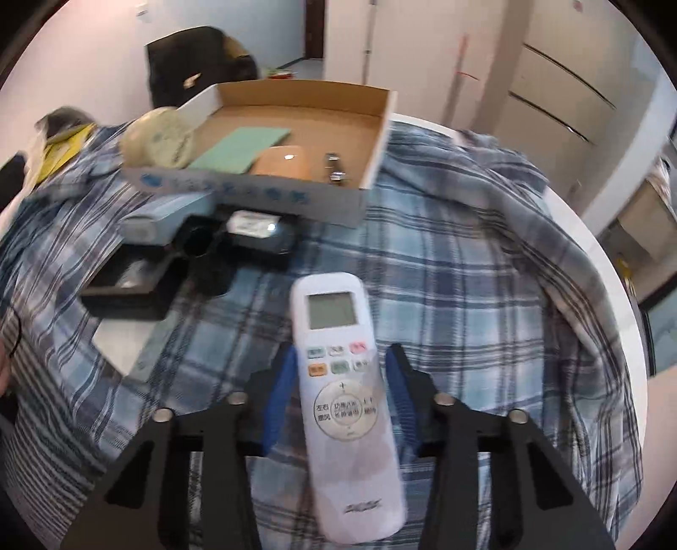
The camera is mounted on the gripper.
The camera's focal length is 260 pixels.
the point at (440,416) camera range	7.1 centimeters
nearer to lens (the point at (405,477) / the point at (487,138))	The point at (405,477)
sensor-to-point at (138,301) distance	10.9 centimeters
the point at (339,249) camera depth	17.5 centimeters
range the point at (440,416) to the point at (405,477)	6.8 centimeters
